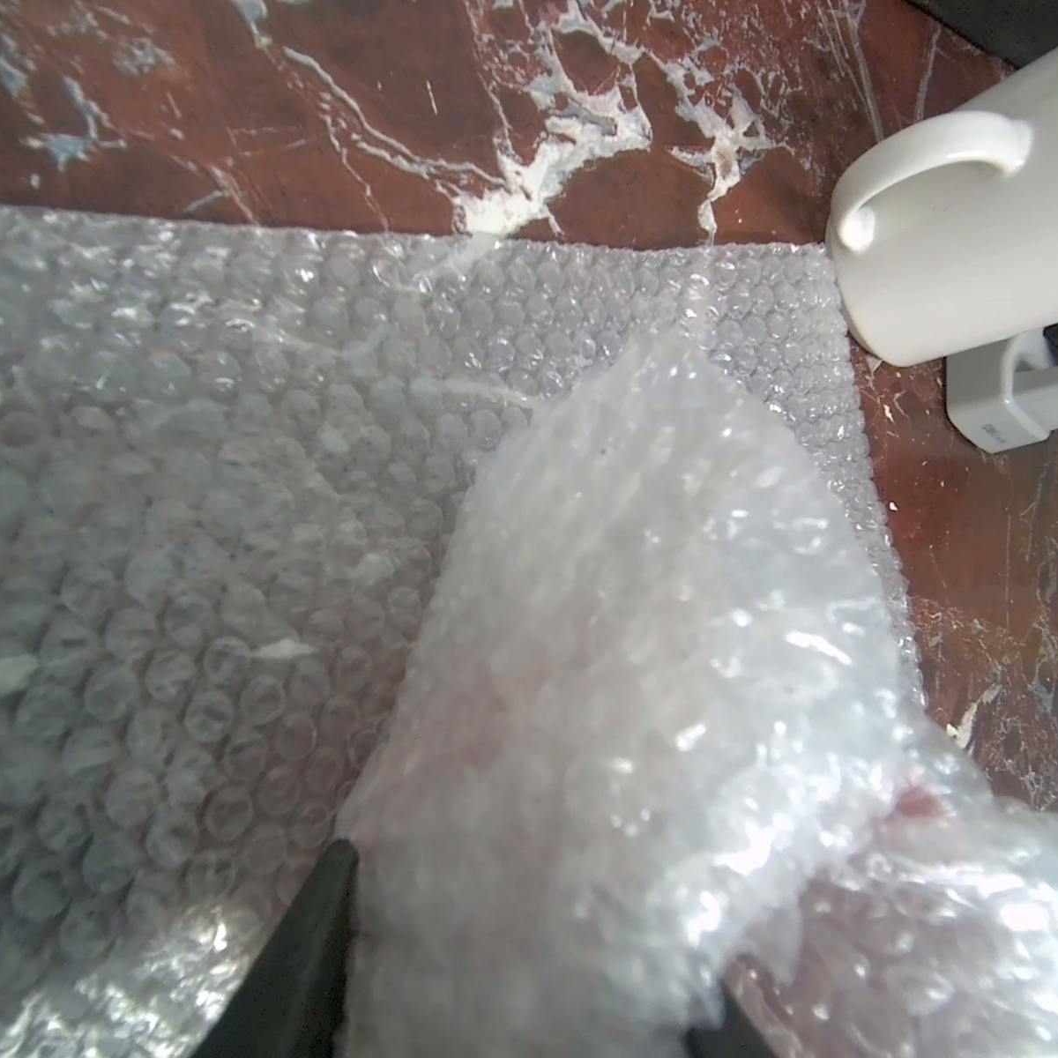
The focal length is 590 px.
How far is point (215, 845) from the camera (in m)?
0.12
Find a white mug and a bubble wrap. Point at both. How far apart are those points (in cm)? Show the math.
White mug: pixel (998, 218), depth ≈ 20.0 cm
Bubble wrap: pixel (51, 475), depth ≈ 11.3 cm
Offset across the image ≈ 27.3 cm
Depth offset = 20.0 − 11.3 = 8.7 cm
Straight-line distance = √(offset across the image² + depth offset²) = √(27.3² + 8.7²) = 28.7 cm
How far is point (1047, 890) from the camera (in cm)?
8.4
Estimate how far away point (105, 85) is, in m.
0.12
